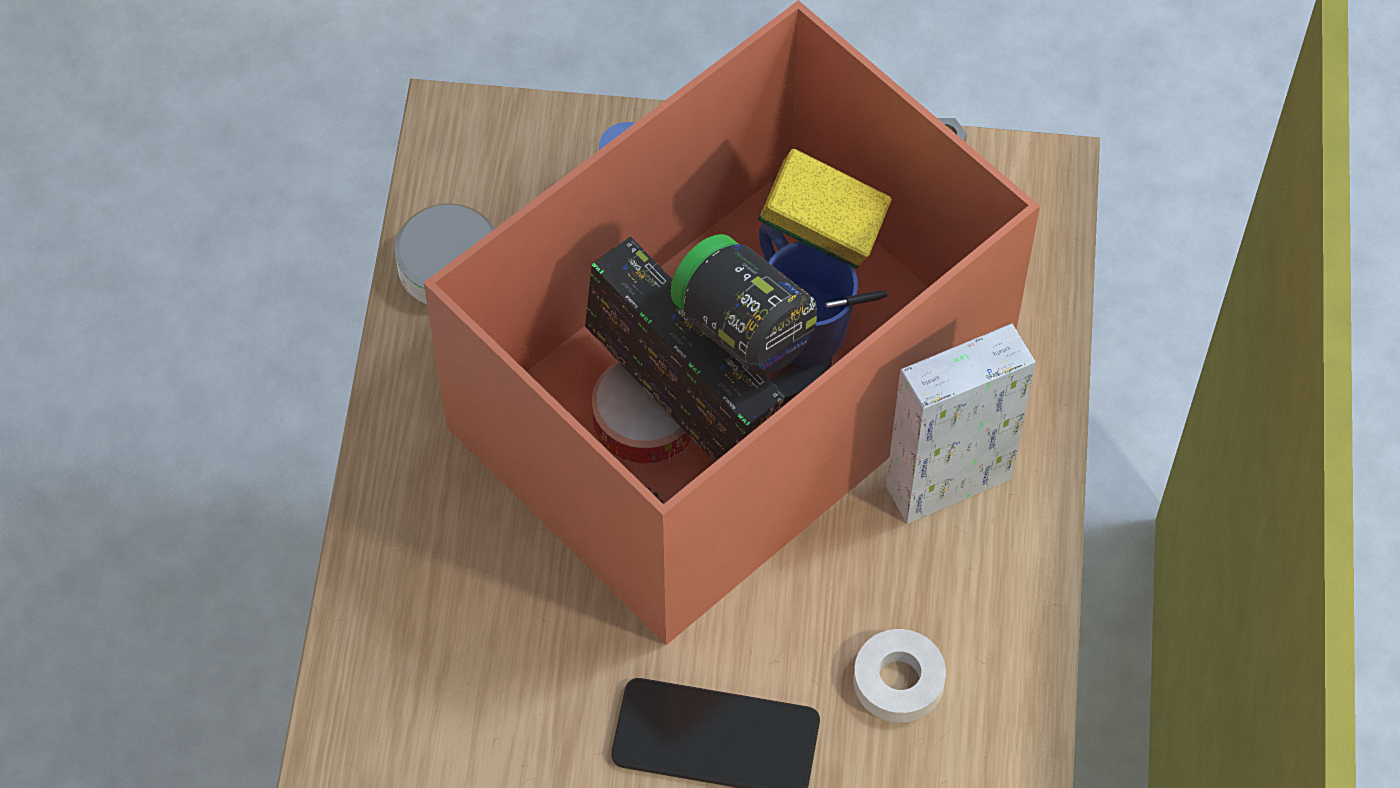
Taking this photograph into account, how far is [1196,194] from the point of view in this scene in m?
3.227

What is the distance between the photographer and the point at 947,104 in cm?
328.8

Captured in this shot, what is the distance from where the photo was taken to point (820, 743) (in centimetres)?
213.9

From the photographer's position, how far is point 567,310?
2272 millimetres

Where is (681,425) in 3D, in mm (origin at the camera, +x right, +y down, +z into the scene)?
(-14, 25, 2226)

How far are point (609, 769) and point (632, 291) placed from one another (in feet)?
1.186

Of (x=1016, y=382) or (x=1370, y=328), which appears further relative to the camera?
(x=1370, y=328)

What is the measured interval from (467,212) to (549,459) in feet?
1.002

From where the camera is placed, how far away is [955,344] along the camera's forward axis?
2188 mm

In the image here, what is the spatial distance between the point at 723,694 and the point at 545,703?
5.32 inches

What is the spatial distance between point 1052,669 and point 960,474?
165 millimetres

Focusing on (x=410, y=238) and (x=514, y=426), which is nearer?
(x=514, y=426)

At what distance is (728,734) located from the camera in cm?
213.3

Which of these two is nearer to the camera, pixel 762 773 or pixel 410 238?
pixel 762 773

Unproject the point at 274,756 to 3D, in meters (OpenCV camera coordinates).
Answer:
(-0.433, 0.369, 2.890)

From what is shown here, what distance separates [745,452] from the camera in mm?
2020

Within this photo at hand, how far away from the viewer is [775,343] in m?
2.088
